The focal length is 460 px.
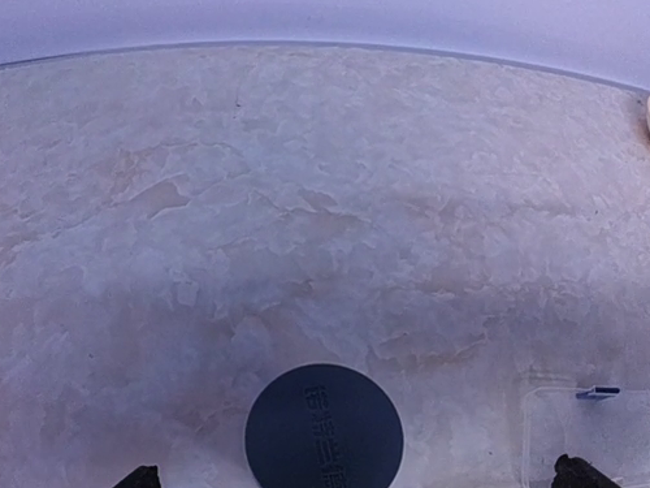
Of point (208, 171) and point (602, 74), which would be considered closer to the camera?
point (208, 171)

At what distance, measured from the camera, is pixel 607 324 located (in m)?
0.30

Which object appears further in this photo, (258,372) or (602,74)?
(602,74)

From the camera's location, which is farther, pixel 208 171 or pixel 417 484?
pixel 208 171

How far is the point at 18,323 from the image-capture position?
245 millimetres

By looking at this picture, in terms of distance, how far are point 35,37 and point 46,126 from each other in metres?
0.14

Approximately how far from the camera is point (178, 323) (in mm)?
263

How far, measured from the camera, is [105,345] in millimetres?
248

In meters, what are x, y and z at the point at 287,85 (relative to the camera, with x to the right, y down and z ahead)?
(-0.034, -0.142, 0.395)

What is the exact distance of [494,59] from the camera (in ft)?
1.58

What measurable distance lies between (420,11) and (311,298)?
353mm

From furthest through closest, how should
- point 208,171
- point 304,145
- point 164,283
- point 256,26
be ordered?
point 256,26 → point 304,145 → point 208,171 → point 164,283

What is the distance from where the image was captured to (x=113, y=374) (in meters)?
0.24

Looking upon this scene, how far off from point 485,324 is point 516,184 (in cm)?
14.3

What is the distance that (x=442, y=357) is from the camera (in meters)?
0.27

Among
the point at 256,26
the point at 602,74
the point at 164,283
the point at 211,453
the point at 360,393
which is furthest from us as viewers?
the point at 602,74

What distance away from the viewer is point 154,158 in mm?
330

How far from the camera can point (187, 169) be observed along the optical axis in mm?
328

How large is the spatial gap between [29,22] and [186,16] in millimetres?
169

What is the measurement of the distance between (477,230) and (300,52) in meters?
0.24

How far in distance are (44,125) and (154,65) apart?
116mm

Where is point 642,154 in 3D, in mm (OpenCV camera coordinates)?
(363, -108, 434)

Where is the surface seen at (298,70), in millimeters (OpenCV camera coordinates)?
(-26, -161, 409)
